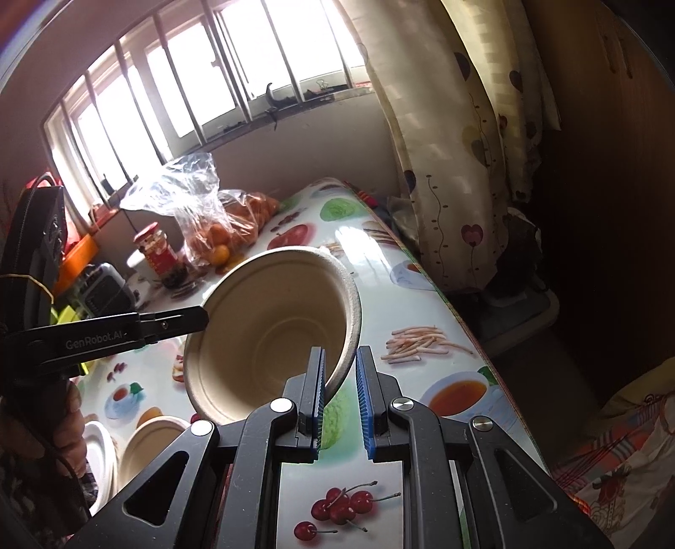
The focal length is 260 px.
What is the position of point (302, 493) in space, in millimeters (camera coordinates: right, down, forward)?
(-27, 161, 156)

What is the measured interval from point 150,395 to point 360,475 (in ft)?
0.984

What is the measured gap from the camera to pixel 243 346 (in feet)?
0.626

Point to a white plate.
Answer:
(99,460)

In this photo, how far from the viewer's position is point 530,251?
0.487 m

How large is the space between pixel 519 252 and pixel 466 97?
36.3 centimetres

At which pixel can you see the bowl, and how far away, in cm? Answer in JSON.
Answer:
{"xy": [270, 330], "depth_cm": 20.1}

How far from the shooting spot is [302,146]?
593 mm

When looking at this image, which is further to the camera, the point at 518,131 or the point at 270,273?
the point at 518,131

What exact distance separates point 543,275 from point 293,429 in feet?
2.652

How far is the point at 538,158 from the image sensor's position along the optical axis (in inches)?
20.46

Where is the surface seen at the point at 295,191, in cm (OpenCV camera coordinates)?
(-10.9, -25.7, 65.4)

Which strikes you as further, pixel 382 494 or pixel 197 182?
pixel 197 182

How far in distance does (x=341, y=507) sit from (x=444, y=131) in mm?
490

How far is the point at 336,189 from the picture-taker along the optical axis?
0.530m

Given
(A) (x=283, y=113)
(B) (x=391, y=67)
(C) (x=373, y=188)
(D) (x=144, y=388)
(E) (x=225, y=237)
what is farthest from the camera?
(C) (x=373, y=188)

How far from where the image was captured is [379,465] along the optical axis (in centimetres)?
15.7

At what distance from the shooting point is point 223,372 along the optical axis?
0.554 feet

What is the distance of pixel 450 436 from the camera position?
0.065m
